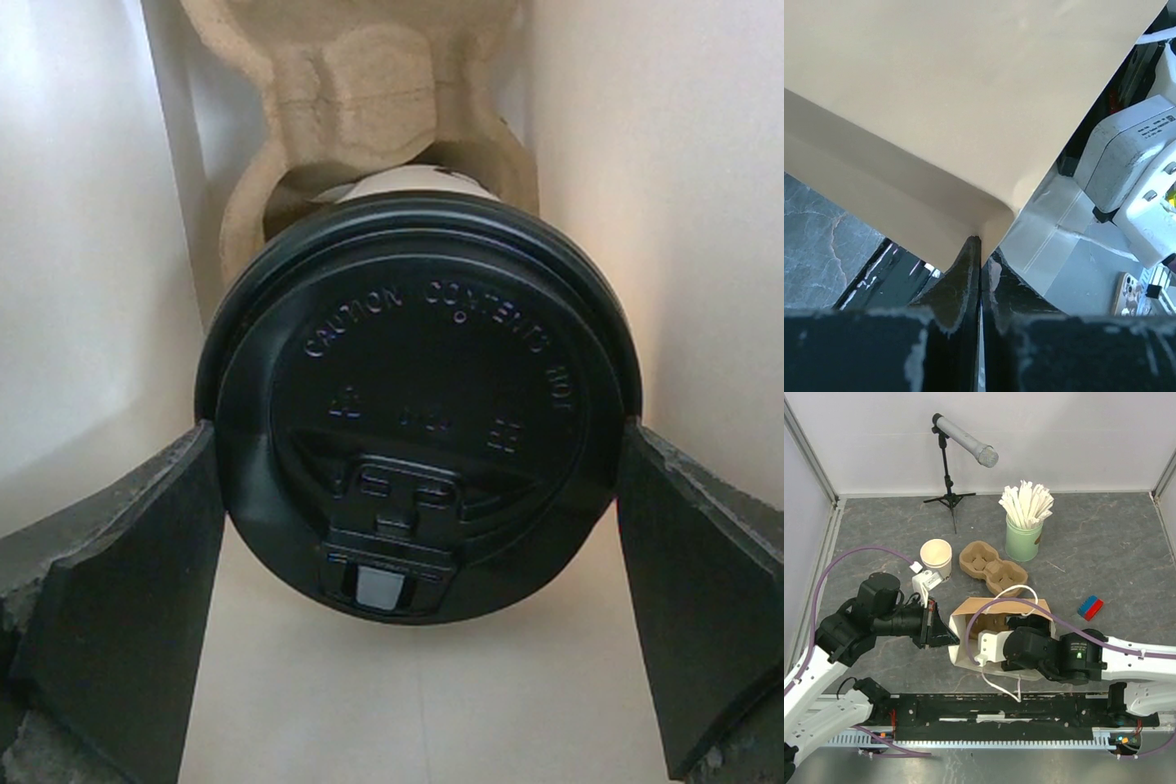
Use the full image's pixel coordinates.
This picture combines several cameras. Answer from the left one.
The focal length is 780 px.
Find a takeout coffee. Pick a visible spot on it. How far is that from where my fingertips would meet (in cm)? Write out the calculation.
Where the fingertips would meet: pixel (423, 442), depth ≈ 15.0 cm
Takeout coffee: pixel (417, 408), depth ≈ 14.2 cm
Ahead = object depth - fingertip depth = 14.2 - 15.0 = -0.8 cm
Right of the fingertips ≈ -0.1 cm
Down from the fingertips ≈ -0.7 cm
Total distance = √(ahead² + right² + down²) = √((-0.8)² + (-0.1)² + (-0.7)²) = 1.1 cm
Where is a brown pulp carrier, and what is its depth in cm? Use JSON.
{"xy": [349, 63], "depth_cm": 19.8}
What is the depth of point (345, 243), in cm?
13.6
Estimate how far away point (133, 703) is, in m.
0.10
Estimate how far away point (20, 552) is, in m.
0.09
